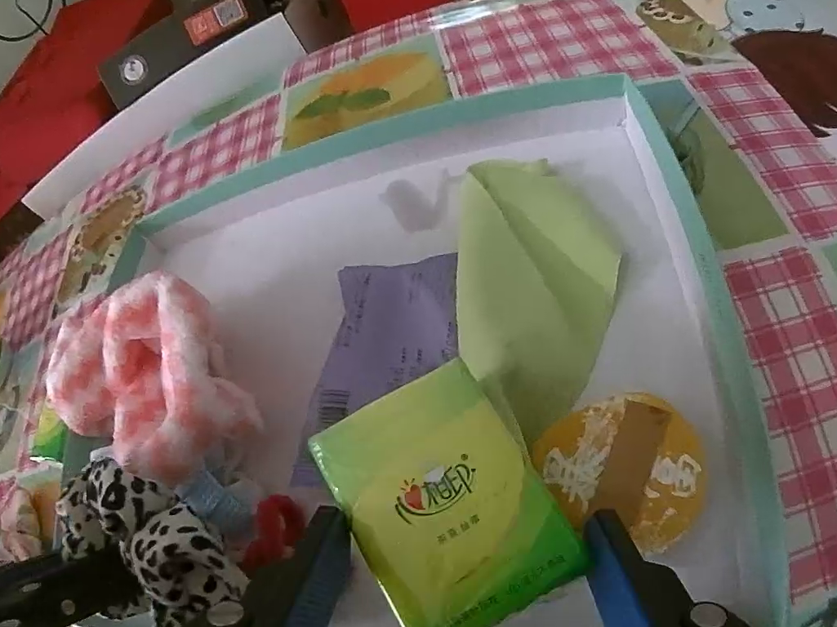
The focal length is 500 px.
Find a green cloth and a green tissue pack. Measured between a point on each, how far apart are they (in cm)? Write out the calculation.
Green cloth: pixel (535, 256), depth ≈ 18.1 cm
Green tissue pack: pixel (462, 536), depth ≈ 10.8 cm
Gap across the image ≈ 8.6 cm
Depth gap = 18.1 - 10.8 = 7.3 cm
Straight-line distance = sqrt(gap across the image^2 + depth gap^2) = sqrt(8.6^2 + 7.3^2) = 11.3 cm
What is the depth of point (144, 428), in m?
0.17
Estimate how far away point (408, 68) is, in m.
0.28
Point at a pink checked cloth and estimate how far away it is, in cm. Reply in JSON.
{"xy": [135, 371], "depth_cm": 19.2}
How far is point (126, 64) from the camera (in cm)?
32.7
